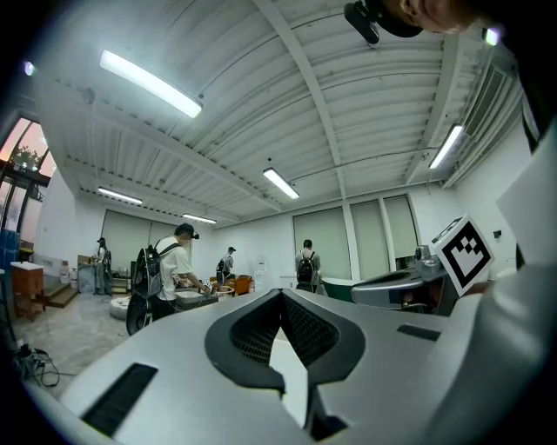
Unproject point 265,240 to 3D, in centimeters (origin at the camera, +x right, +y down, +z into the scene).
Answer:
(-44.1, 56.7, 436.9)

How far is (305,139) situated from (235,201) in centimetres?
266.8

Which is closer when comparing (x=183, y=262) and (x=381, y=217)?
(x=183, y=262)

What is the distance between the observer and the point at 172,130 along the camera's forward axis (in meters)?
1.301

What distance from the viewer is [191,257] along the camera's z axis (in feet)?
14.965

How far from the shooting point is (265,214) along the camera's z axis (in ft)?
14.473

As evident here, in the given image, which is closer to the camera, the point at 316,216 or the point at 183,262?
the point at 183,262

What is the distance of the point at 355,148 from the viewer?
1870mm

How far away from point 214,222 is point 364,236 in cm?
468.7

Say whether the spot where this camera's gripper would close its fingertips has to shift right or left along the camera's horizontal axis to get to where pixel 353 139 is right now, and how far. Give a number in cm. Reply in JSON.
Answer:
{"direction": "right", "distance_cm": 116.6}

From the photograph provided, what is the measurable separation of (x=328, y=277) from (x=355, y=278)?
708 millimetres

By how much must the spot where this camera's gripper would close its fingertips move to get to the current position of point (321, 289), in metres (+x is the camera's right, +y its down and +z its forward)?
(1.116, 1.706, 3.058)

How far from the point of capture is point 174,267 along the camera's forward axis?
109.4 cm

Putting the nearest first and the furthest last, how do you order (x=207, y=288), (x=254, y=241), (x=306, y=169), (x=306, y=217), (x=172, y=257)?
(x=172, y=257) < (x=207, y=288) < (x=306, y=169) < (x=306, y=217) < (x=254, y=241)

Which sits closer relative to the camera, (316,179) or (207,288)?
(207,288)

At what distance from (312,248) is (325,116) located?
10.316 feet

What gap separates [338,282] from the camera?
106.64 inches

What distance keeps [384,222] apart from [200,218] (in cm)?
536.6

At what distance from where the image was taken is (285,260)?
388.6cm

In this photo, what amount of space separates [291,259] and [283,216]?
1.381m

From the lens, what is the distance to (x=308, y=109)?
1302 millimetres

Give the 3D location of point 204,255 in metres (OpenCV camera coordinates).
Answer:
(-3.122, 1.337, 5.041)

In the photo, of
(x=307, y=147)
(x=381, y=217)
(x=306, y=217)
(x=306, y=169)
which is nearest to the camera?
(x=307, y=147)

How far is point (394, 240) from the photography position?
2.668 m

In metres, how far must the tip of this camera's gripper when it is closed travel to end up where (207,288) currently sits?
1.703

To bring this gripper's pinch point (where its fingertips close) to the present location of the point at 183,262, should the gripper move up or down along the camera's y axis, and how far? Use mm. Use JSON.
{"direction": "down", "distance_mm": 348}

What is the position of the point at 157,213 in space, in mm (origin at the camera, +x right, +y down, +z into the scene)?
(-4370, -366, 3711)
